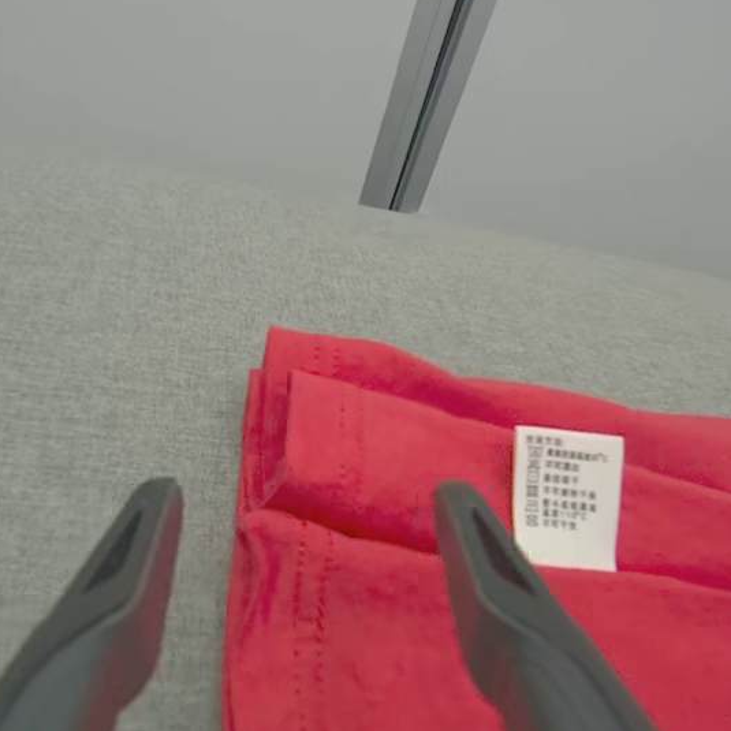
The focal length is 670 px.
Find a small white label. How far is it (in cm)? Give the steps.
Position in the image: (564, 462)
Edges: (562, 567), (570, 432)
Size in the image = sqrt((570 - 562)^2 + (567 - 432)^2) = 135 px
Physical size: about 3.2 cm
Depth = focal length * physical size / size in the image = 670 * 3.2 / 135 = 15.9 cm
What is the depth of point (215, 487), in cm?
16.2
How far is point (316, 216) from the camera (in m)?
0.296
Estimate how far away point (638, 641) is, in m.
0.148
